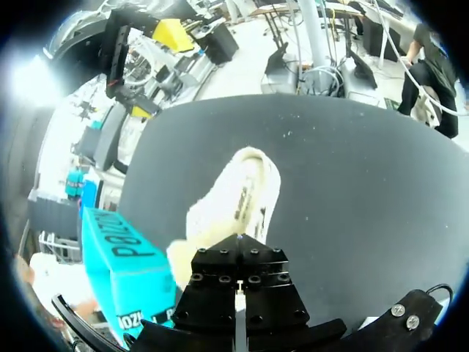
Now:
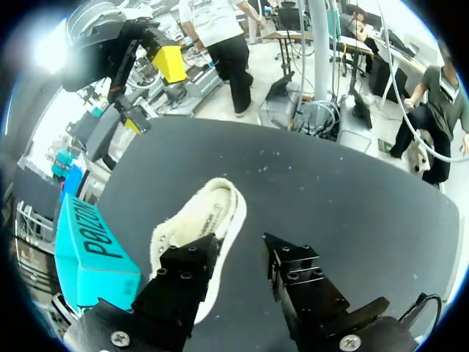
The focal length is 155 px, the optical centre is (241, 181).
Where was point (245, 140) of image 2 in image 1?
[261, 109]
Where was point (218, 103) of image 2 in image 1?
[216, 86]
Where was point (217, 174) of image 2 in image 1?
[241, 146]
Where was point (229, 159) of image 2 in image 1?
[250, 130]
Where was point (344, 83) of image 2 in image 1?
[340, 48]
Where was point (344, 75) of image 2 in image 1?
[337, 40]
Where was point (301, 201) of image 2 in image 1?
[332, 159]
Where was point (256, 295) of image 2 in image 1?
[304, 264]
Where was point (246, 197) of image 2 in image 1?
[277, 164]
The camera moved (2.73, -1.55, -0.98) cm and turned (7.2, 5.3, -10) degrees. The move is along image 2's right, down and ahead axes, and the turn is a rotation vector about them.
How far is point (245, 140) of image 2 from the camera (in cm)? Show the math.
Same point in image 1: (261, 109)
Lens distortion: too large to triangulate
Depth by eye ≈ 31.7 cm
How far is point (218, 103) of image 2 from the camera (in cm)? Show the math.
Same point in image 1: (216, 86)
Lens distortion: too large to triangulate
Depth by eye ≈ 166.7 cm
